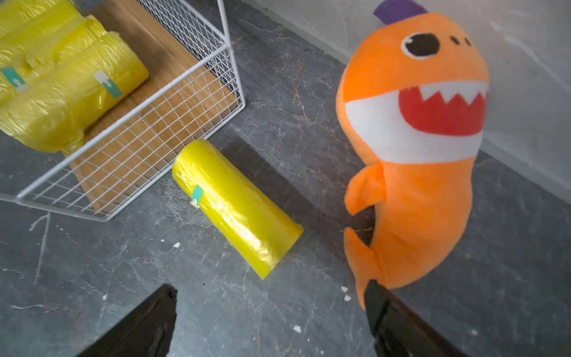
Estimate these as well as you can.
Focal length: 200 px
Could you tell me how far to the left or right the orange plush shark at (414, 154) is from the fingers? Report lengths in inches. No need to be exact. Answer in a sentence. Compared with the fingertips, the orange plush shark at (414, 154) sits off to the side by 4 in to the right.
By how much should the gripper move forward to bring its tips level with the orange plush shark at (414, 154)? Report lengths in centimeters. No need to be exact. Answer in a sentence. Moving straight along its axis, the tool tip reaches the level of the orange plush shark at (414, 154) after 8 cm.
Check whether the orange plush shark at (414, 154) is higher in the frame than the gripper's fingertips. Yes.
